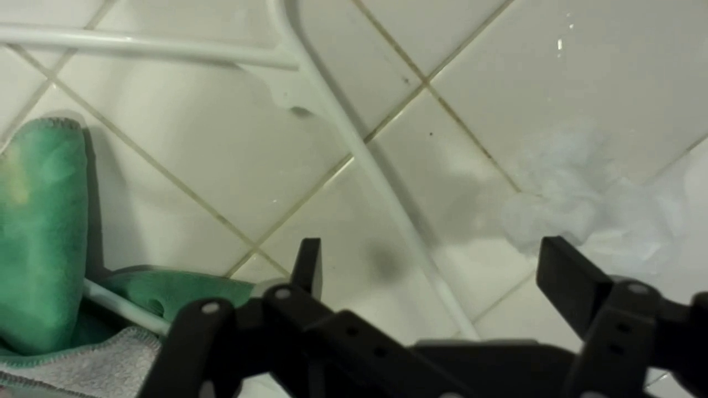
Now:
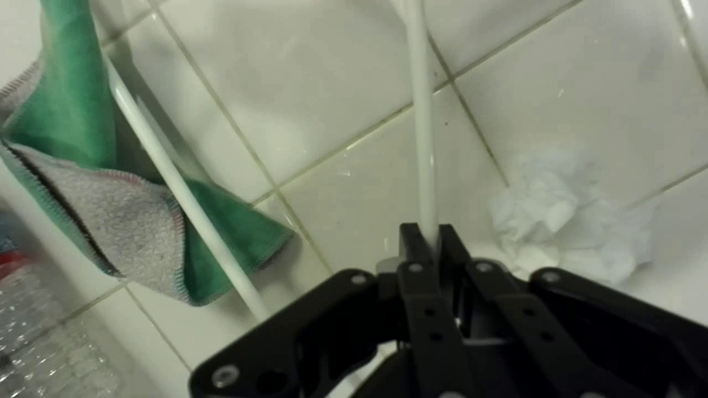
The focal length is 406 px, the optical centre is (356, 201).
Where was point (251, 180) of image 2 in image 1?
[224, 245]
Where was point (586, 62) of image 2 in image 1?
[581, 25]
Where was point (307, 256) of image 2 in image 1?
hidden
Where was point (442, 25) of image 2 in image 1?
[402, 20]
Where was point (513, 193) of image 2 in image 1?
[522, 196]
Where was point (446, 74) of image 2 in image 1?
[418, 77]
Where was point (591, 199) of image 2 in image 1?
[609, 181]
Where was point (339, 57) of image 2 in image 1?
[288, 86]
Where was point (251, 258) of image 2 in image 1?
hidden
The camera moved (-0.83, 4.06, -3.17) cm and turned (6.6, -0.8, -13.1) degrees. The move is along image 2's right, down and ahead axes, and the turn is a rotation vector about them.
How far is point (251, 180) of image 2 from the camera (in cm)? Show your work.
Same point in image 1: (224, 245)
Lens distortion: small
With the camera's turn undone = (224, 245) rotated by (-6.6, 0.8, 13.1) degrees = (216, 261)
Parallax in y = 261 − 180 = 81 px
Pixels from centre = 261 − 201 = 60 px
Depth = (focal length × move down − pixels from centre × move ahead) / parallax = (406 × 4.06 − 60 × (-3.17)) / 81 = (1648.36 − (-190.2)) / 81 = 1838.56 / 81 = 22.7 cm
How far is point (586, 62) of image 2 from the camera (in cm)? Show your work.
Same point in image 1: (581, 25)
Lens distortion: small
With the camera's turn undone = (581, 25) rotated by (-6.6, 0.8, 13.1) degrees = (609, 130)
Parallax in y = 130 − 62 = 68 px
Pixels from centre = 130 − 201 = -71 px
Depth = (focal length × move down − pixels from centre × move ahead) / parallax = (406 × 4.06 − (-71) × (-3.17)) / 68 = (1648.36 − 225.07) / 68 = 1423.29 / 68 = 20.9 cm
